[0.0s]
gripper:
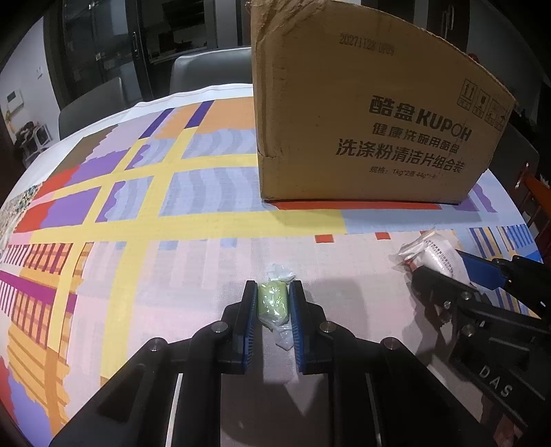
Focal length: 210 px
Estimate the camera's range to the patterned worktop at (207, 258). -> 0.143 m
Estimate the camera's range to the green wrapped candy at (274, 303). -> 0.112 m
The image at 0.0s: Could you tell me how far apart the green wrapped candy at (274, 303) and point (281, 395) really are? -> 0.055 m
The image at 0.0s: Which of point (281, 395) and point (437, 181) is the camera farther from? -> Point (437, 181)
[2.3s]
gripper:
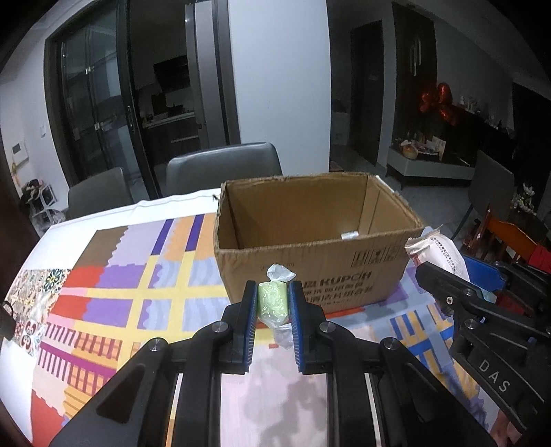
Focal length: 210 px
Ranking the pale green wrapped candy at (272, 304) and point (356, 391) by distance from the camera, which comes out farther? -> The pale green wrapped candy at (272, 304)
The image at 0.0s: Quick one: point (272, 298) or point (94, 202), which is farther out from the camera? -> Point (94, 202)
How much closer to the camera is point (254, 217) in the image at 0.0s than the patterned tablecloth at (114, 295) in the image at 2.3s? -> 0.158 m
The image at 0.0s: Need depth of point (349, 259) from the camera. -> 0.141 m
